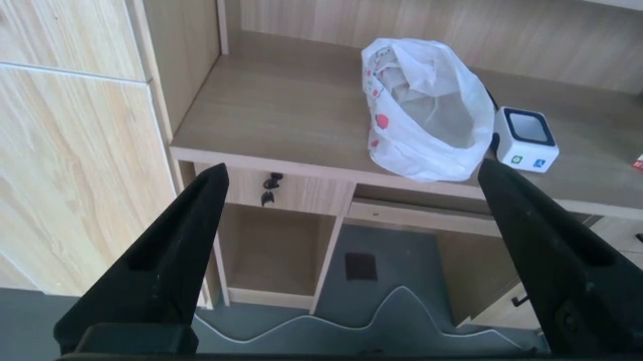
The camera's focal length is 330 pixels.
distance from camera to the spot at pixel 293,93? ~604 millimeters
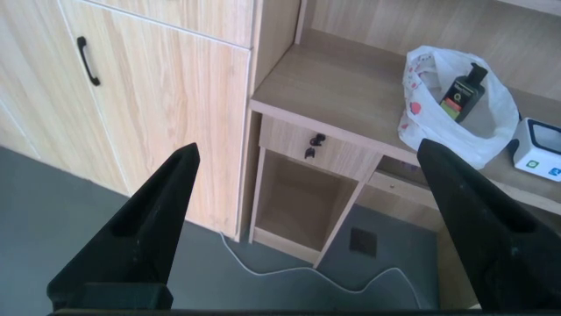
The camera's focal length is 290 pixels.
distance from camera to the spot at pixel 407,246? ~1076 millimeters
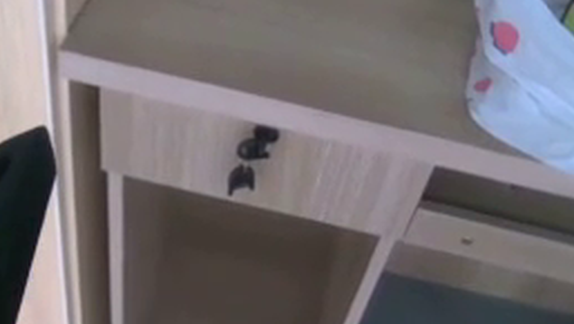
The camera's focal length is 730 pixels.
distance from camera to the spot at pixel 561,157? ~512 millimeters
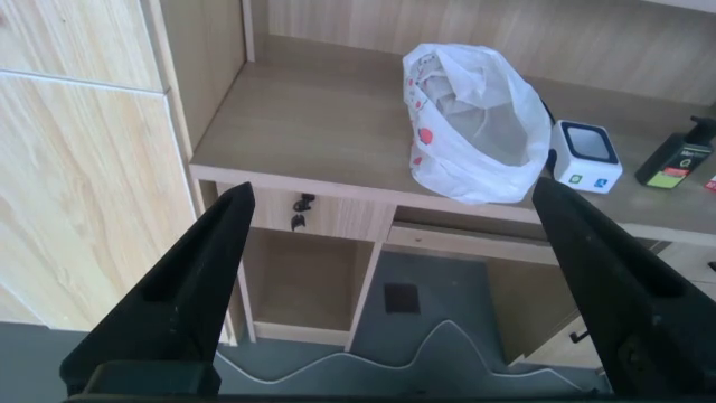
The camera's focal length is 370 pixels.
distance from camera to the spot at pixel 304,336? ~906 millimeters
